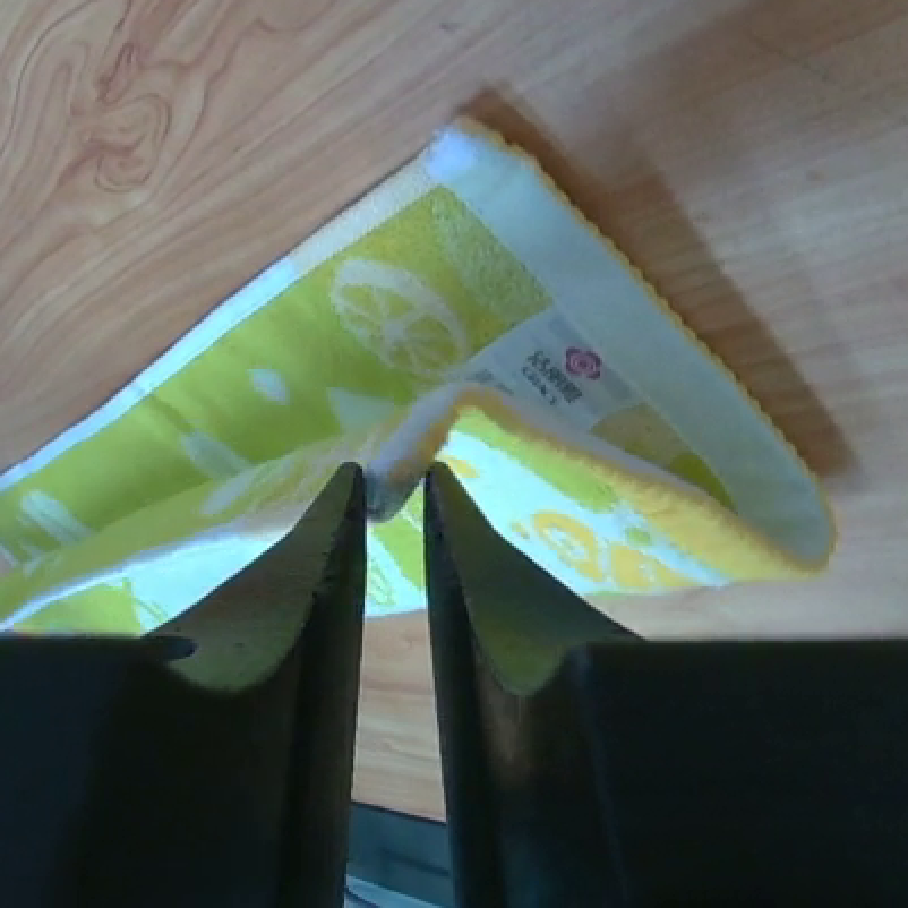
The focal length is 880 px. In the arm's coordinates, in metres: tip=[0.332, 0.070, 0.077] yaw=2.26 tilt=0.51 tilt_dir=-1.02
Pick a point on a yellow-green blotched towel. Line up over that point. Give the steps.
Yellow-green blotched towel: pixel (460, 324)
Spot straight below the gripper: (426, 442)
Gap right in the image ≈ -0.017 m, after correcting for the viewing angle (in raw pixels, the point is right of the landing spot)
Gap up in the image ≈ -0.019 m, after correcting for the viewing angle (in raw pixels, the point is above the landing spot)
Image right, in the arm's axes = (cos(yaw), sin(yaw)) = (cos(2.26), sin(2.26)) = (-0.636, 0.772)
Image up, in the arm's axes = (-sin(yaw), cos(yaw)) = (-0.772, -0.636)
Move = gap right × image right + gap up × image up = -0.017 × (-0.636, 0.772) + (-0.019) × (-0.772, -0.636) = (0.025, -0.001) m
Goal = tip + move = (0.332, 0.070) + (0.025, -0.001) = (0.357, 0.069) m
Length of the move = √(0.025² + (-0.001)²) = 0.025 m
Lined up before moving (within 0.02 m)? 0.025 ≥ 0.02, so no
